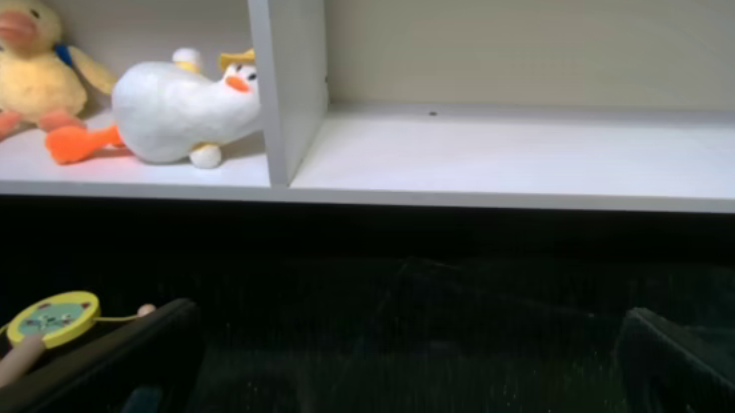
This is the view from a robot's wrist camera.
The yellow duck plush — how far ahead of the fingertips along the approach axis? (in inches) Write numbers in words.
Eleven inches.
Which way is the yellow duck plush from the fingertips, left or right, and how far? (in inches) Write numbers in words.
Thirteen inches to the left.
